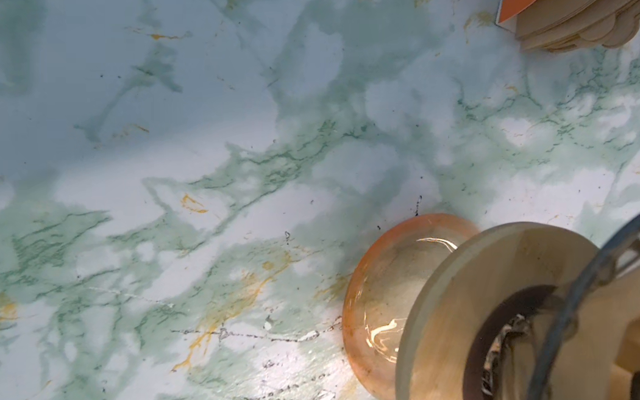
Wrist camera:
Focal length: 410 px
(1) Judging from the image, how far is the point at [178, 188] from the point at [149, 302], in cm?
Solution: Around 5.2 cm.
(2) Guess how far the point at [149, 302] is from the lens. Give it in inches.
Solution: Around 8.2 in.
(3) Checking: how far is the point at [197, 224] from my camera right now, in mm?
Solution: Around 209 mm.
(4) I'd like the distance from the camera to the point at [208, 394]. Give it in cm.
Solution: Around 21.6 cm.
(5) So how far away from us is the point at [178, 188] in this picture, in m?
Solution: Around 0.206 m.
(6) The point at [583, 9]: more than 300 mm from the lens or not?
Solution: No.
